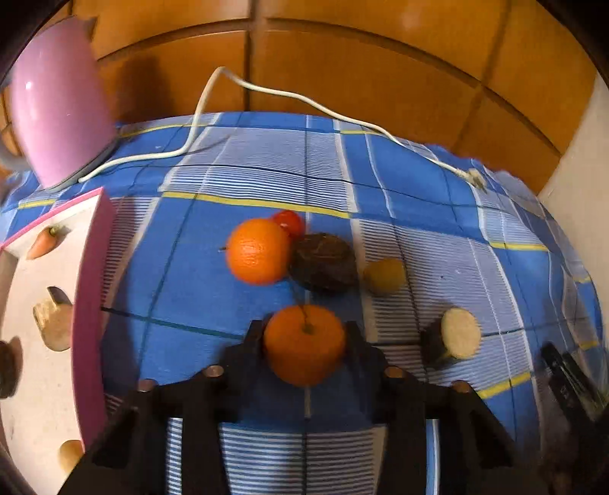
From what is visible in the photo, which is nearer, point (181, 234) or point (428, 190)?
point (181, 234)

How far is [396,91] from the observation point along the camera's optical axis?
10.86 inches

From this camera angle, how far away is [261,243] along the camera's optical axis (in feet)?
0.397

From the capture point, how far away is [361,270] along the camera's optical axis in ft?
0.530

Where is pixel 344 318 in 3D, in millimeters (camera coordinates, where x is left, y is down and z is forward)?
(-26, 33, 139)

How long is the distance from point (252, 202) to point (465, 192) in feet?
0.812

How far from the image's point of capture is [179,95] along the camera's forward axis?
0.271 metres

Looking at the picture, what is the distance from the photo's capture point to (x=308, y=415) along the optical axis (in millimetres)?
103

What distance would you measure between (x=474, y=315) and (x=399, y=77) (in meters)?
0.350

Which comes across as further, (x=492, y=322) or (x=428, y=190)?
(x=428, y=190)

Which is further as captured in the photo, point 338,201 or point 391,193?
point 391,193

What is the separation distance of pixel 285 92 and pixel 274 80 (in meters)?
0.066

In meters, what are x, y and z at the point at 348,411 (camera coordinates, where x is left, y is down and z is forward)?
(-0.025, 0.079, 0.106)

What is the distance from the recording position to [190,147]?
0.737 ft

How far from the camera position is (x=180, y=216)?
164 mm

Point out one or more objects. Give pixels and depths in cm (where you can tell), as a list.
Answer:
- carrot (44, 243)
- small red fruit (290, 222)
- pink-rimmed white tray (90, 305)
- dark brown fruit (324, 262): 13.5 cm
- orange (305, 345): 9.5 cm
- small yellow fruit (385, 276): 14.0 cm

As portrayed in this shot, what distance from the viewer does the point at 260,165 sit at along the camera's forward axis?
21.5 centimetres
